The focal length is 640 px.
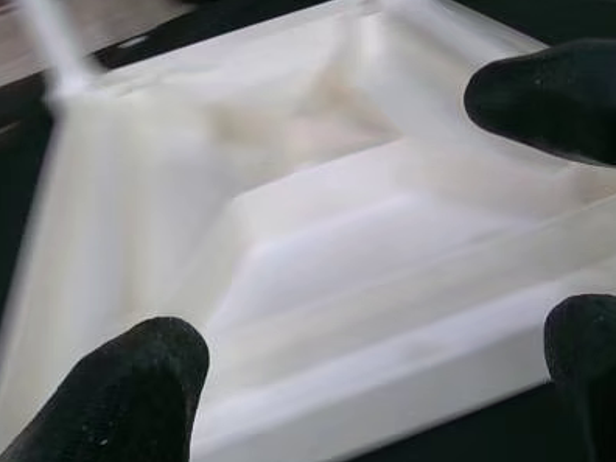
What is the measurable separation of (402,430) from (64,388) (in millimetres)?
218

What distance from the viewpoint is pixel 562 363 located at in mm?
94

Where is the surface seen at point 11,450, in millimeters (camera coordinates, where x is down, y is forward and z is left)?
(23, 68, 32)

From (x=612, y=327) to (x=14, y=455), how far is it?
75 millimetres

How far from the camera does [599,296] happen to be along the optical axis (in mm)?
95

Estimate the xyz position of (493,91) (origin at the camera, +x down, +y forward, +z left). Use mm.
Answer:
(-36, 161, -47)

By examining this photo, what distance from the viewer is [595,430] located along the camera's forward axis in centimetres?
8.3

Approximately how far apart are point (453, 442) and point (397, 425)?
2.6 cm

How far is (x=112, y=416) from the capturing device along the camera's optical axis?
0.234 ft

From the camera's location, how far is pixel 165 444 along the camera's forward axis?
80 mm

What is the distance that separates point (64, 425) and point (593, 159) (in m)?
0.122

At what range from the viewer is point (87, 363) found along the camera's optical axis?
0.082 meters

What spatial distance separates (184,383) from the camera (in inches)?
3.49

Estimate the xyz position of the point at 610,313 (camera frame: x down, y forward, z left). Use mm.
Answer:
(12, 87, -43)

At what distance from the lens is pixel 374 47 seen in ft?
1.893

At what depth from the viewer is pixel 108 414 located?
71mm
